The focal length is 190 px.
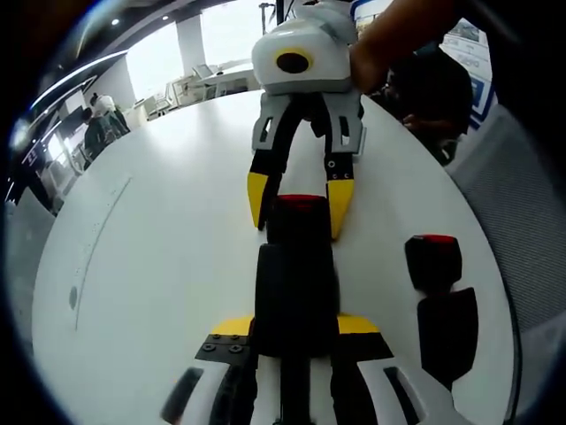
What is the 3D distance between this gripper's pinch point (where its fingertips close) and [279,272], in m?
0.030

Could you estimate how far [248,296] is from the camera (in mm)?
134

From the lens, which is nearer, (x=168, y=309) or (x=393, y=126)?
(x=168, y=309)

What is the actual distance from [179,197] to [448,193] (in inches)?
14.48

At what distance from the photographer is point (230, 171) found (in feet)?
0.729

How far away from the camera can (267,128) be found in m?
0.160

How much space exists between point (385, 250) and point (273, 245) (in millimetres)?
100

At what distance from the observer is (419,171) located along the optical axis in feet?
0.723

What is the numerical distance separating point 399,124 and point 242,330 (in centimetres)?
45.3

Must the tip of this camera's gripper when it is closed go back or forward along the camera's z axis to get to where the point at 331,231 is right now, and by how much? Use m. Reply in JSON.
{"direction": "forward", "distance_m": 0.032}

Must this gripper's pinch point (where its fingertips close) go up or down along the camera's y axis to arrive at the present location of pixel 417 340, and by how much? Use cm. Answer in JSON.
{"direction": "down", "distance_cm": 3.5}

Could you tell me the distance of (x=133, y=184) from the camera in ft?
0.749

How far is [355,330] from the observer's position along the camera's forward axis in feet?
0.260

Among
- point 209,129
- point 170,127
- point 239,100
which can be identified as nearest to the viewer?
point 209,129

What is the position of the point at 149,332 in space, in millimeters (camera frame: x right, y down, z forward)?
(-125, 96, 109)

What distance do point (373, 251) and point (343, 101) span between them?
135 millimetres

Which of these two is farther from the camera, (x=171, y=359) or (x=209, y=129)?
(x=209, y=129)

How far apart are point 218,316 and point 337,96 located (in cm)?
20.6

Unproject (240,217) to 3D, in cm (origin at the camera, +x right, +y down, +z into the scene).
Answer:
(-4.8, -0.7, 17.9)

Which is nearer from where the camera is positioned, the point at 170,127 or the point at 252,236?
the point at 252,236

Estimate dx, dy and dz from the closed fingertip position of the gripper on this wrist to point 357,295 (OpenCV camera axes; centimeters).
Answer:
(4.9, -0.3, 1.6)

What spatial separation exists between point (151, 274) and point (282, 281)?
135mm

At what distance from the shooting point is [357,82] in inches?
5.01

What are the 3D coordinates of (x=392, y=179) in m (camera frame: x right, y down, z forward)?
(0.130, -0.058, 0.208)

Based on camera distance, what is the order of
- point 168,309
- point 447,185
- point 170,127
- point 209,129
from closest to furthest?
point 168,309 → point 447,185 → point 209,129 → point 170,127

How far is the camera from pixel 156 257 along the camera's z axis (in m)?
0.153

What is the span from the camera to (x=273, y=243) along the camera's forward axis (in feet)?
0.447
